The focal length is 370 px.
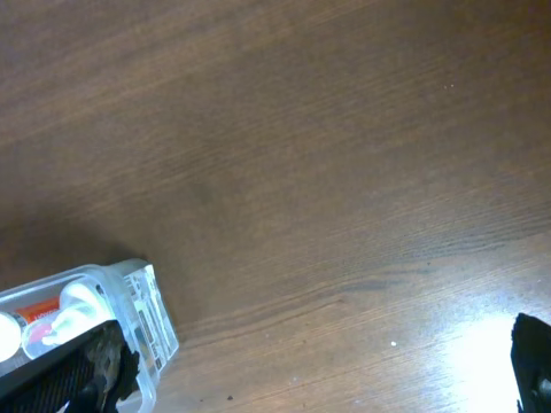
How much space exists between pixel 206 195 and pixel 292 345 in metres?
0.181

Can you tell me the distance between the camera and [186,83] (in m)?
0.387

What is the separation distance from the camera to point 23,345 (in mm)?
270

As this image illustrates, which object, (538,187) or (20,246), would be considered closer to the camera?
(538,187)

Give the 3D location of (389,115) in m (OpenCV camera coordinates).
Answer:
(0.116, -0.092, 0.367)

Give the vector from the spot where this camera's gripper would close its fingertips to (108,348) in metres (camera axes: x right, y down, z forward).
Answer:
(-0.043, -0.004, -0.012)

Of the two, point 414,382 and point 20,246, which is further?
point 20,246

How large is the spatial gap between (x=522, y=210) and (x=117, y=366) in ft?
1.299

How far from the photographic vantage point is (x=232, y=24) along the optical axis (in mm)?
380

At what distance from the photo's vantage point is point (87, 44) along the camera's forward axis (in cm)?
39.7

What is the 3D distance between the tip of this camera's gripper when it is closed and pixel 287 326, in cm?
30.9

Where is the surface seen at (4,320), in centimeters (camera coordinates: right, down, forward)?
(-18.3, 7.7, 26.5)

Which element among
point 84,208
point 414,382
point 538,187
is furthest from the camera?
point 84,208

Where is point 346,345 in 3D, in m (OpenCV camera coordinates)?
(0.074, 0.146, 0.385)

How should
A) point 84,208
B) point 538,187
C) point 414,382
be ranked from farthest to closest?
point 84,208, point 414,382, point 538,187

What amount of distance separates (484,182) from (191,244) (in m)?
0.308

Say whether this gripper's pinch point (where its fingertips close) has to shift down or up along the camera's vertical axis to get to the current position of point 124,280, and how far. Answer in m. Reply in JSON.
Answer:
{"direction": "down", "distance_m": 0.030}

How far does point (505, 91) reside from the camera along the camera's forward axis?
1.160 feet

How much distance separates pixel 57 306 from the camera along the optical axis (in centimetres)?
29.5

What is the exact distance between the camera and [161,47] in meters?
0.389

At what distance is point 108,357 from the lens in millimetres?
83

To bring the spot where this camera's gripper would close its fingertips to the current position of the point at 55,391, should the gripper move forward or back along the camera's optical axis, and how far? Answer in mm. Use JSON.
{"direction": "back", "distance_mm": 26}

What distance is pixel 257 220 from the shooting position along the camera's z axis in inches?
15.24

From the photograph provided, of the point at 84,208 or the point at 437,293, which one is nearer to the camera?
the point at 437,293

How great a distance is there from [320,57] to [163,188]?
0.209 m

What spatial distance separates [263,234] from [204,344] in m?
0.134

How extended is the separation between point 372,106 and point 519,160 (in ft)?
0.519
